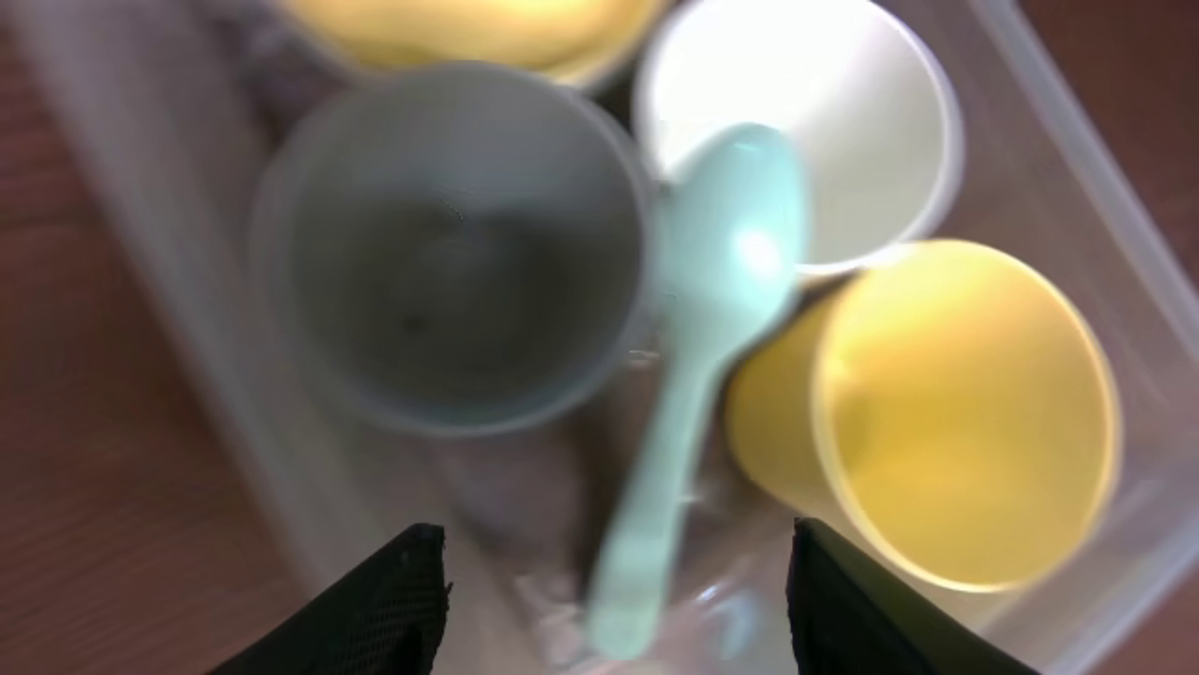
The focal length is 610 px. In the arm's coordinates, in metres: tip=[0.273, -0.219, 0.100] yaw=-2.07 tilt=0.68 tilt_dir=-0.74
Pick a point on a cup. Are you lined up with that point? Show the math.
Cup: at (456, 255)
Going straight down, the gripper lands at: (538, 505)
Offset right in the image ~ -0.031 m
Offset up in the image ~ 0.080 m
Image right, in the arm's axes = (cos(yaw), sin(yaw)) = (cos(-2.07), sin(-2.07)) = (-0.479, -0.878)
Image up, in the arm's axes = (-sin(yaw), cos(yaw)) = (0.878, -0.479)
Move = offset right * image right + offset up * image up = -0.031 * (-0.479, -0.878) + 0.080 * (0.878, -0.479) = (0.085, -0.011) m
Target = tip + move = (0.273, -0.219) + (0.085, -0.011) = (0.358, -0.230) m
Length of the move = sqrt(0.085**2 + (-0.011)**2) = 0.086 m
Lined up (within 0.02 m)? 0.086 >= 0.02, so no
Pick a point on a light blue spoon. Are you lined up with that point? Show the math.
Light blue spoon: at (735, 214)
Going straight down, the gripper lands at: (538, 505)
Offset right in the image ~ 0.031 m
Offset up in the image ~ 0.065 m
Image right, in the arm's axes = (cos(yaw), sin(yaw)) = (cos(-2.07), sin(-2.07)) = (-0.479, -0.878)
Image up, in the arm's axes = (-sin(yaw), cos(yaw)) = (0.878, -0.479)
Move = offset right * image right + offset up * image up = 0.031 * (-0.479, -0.878) + 0.065 * (0.878, -0.479) = (0.042, -0.058) m
Target = tip + move = (0.273, -0.219) + (0.042, -0.058) = (0.315, -0.277) m
Length of the move = sqrt(0.042**2 + (-0.058)**2) = 0.072 m
Lined up (within 0.02 m)? 0.072 >= 0.02, so no
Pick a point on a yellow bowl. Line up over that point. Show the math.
Yellow bowl: at (926, 405)
Going straight down, the gripper lands at: (538, 505)
Offset right in the image ~ 0.112 m
Offset up in the image ~ 0.031 m
Image right, in the arm's axes = (cos(yaw), sin(yaw)) = (cos(-2.07), sin(-2.07)) = (-0.479, -0.878)
Image up, in the arm's axes = (-sin(yaw), cos(yaw)) = (0.878, -0.479)
Move = offset right * image right + offset up * image up = 0.112 * (-0.479, -0.878) + 0.031 * (0.878, -0.479) = (-0.026, -0.113) m
Target = tip + move = (0.273, -0.219) + (-0.026, -0.113) = (0.247, -0.332) m
Length of the move = sqrt((-0.026)**2 + (-0.113)**2) = 0.116 m
Lined up to begin with (within 0.02 m)? 0.116 >= 0.02, so no
